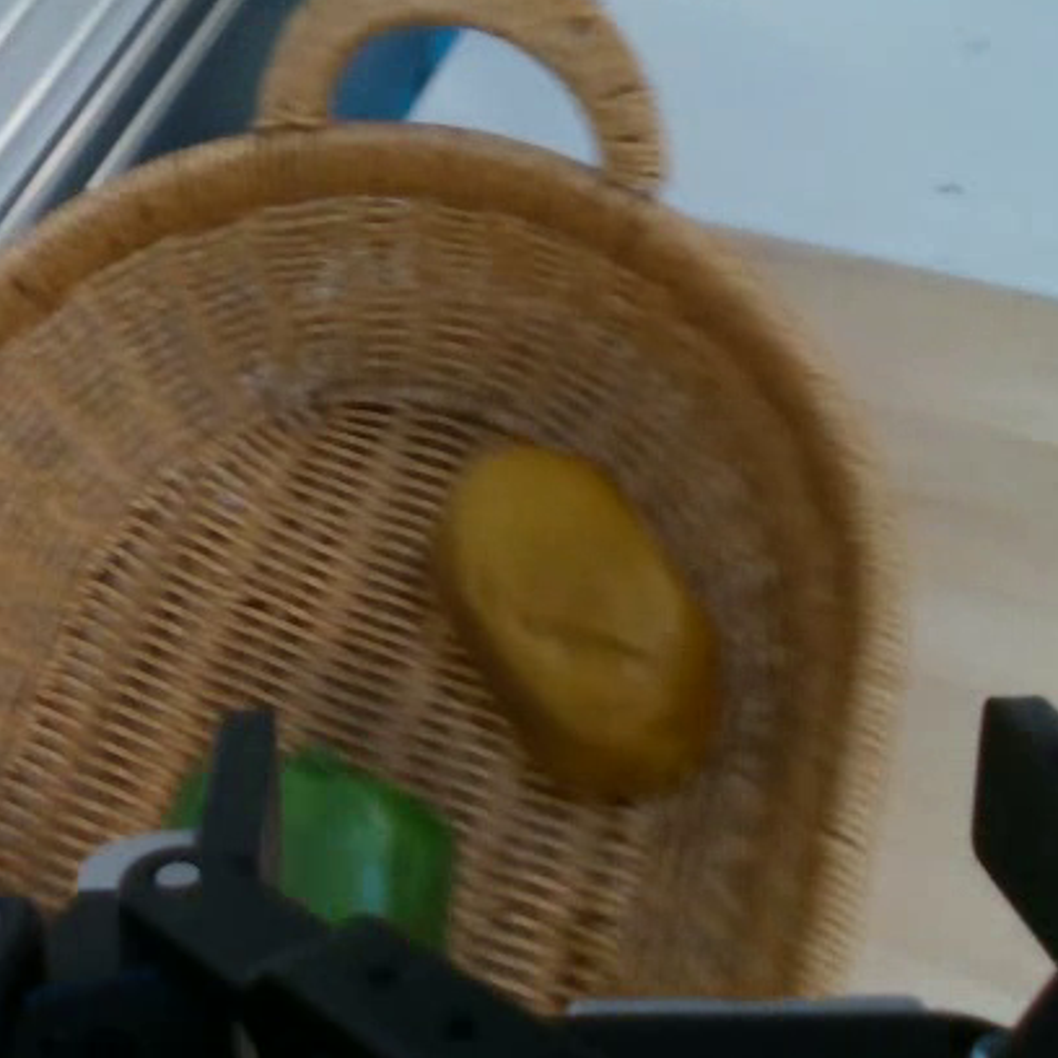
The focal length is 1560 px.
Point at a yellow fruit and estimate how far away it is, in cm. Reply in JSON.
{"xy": [576, 613], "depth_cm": 37.7}
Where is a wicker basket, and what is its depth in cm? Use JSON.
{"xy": [133, 496], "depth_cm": 46.9}
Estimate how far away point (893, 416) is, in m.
0.449
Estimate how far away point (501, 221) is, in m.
0.431
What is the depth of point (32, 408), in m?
0.452
